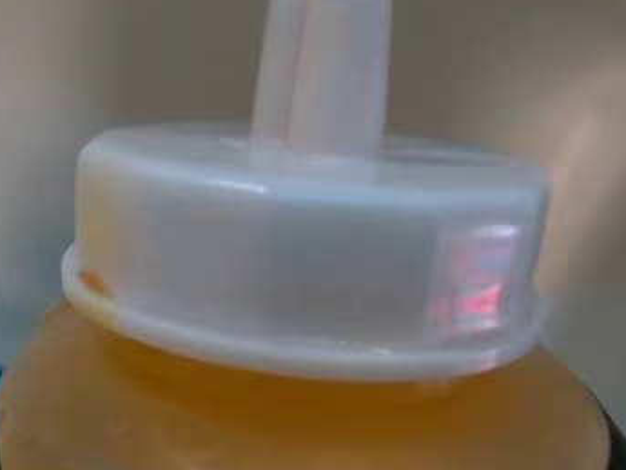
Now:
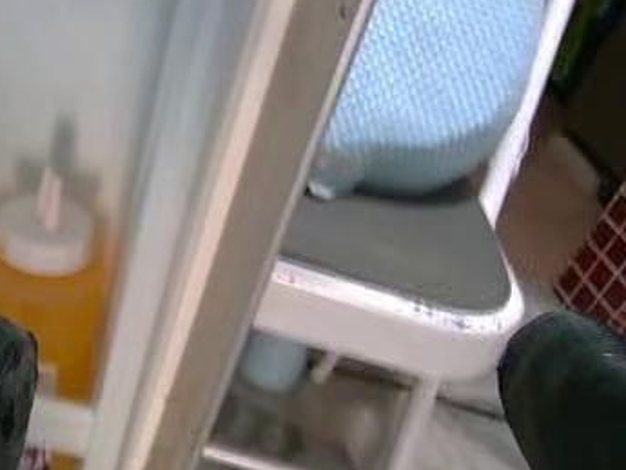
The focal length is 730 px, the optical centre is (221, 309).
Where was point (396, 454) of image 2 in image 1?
out of view
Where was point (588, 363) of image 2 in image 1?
on the gripper
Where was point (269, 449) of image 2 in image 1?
out of view
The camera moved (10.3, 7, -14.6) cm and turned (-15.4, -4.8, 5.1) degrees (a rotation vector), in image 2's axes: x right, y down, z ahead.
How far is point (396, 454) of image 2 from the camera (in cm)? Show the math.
Match in image 1: out of view, so can't triangulate
Depth ~ 66.4 cm
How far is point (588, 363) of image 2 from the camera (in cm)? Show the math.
Match in image 1: it moves with the camera, so can't triangulate
Depth ~ 8.3 cm
